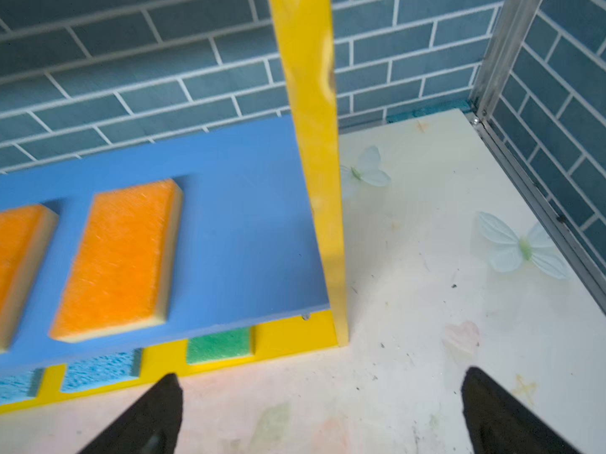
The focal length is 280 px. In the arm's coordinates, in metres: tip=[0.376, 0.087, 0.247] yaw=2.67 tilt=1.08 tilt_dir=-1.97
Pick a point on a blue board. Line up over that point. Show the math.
Blue board: at (248, 222)
Where the gripper would land: (344, 417)
Gap right in the image ≈ -0.067 m
Gap up in the image ≈ 0.126 m
Image right, in the arm's axes = (cos(yaw), sin(yaw)) = (cos(2.67), sin(2.67)) = (-0.891, 0.454)
Image up, in the arm's axes = (-sin(yaw), cos(yaw)) = (-0.454, -0.891)
Move = gap right × image right + gap up × image up = -0.067 × (-0.891, 0.454) + 0.126 × (-0.454, -0.891) = (0.002, -0.143) m
Target = tip + move = (0.376, 0.087) + (0.002, -0.143) = (0.378, -0.056) m
Length of the move = √(0.002² + (-0.143)²) = 0.143 m
Lined up to begin with (within 0.02 m)? 0.143 ≥ 0.02, so no
